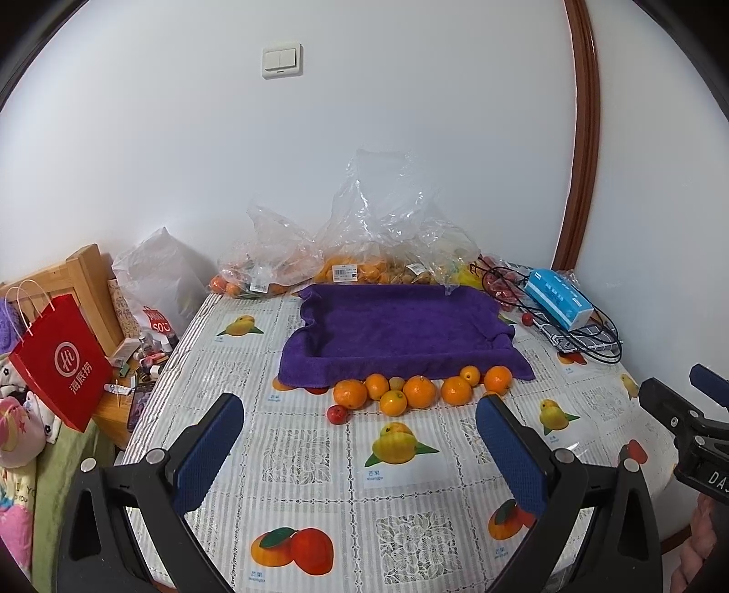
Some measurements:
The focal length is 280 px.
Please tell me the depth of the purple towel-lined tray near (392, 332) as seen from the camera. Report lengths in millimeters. Somewhere near 476 mm.
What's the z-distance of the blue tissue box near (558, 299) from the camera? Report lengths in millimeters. The camera is 482 mm from the blue tissue box near (558, 299).
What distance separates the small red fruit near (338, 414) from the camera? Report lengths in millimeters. Depth: 325 mm.
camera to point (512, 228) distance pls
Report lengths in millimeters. Depth: 664 mm.
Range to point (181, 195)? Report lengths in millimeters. Somewhere near 563 mm.
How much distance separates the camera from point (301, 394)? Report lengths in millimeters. Somewhere near 366 mm.
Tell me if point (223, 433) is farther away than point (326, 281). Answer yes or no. No.
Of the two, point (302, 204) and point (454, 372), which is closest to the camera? Point (454, 372) is closest.
